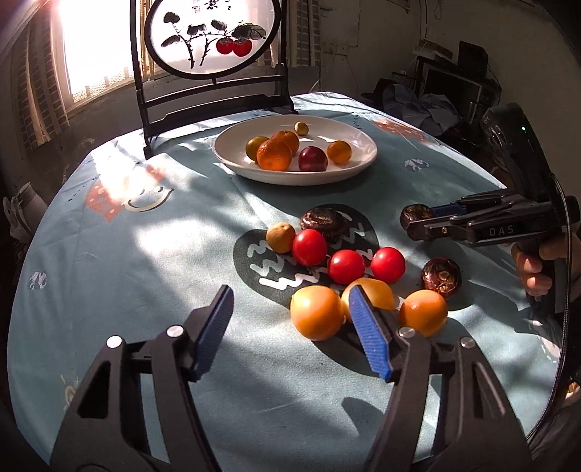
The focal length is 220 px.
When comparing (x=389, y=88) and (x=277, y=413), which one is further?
(x=389, y=88)

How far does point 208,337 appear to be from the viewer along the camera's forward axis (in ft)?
0.246

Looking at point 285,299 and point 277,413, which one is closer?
point 277,413

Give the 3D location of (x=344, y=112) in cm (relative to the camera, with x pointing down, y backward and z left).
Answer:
(-30.8, -51.3, -14.0)

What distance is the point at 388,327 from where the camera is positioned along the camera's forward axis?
0.248 ft

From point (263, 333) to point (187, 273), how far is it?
89 mm

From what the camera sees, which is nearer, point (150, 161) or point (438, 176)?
point (438, 176)

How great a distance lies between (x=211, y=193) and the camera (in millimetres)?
270

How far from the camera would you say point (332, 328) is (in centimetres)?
13.3

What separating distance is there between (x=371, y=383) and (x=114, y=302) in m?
0.226

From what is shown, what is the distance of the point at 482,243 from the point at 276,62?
3.284 feet

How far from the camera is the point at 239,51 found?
14.39 inches

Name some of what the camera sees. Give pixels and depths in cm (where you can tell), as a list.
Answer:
- round painted screen (212,36)
- orange fruit (316,312): 13.1 cm
- barred window (91,55)

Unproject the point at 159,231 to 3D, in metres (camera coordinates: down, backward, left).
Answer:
(0.001, -0.220, 0.147)

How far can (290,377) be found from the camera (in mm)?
128

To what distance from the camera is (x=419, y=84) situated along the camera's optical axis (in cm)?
115.5

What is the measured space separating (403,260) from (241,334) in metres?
0.144

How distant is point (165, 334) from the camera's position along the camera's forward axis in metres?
0.066
